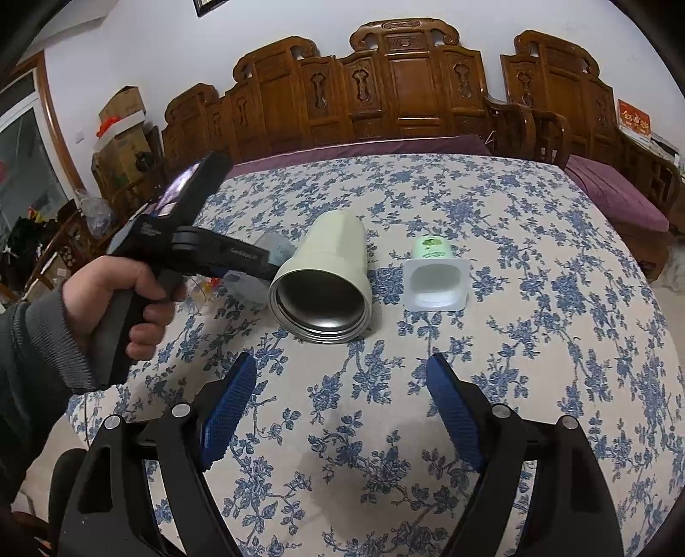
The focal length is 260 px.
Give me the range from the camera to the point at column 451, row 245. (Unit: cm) 32.0 cm
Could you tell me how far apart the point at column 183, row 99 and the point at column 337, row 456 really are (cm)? 205.4 cm
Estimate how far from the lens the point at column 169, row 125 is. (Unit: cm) 134.8 cm
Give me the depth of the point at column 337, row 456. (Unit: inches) 7.0 in
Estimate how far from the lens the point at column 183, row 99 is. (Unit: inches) 47.5 in
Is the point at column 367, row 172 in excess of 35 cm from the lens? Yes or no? Yes
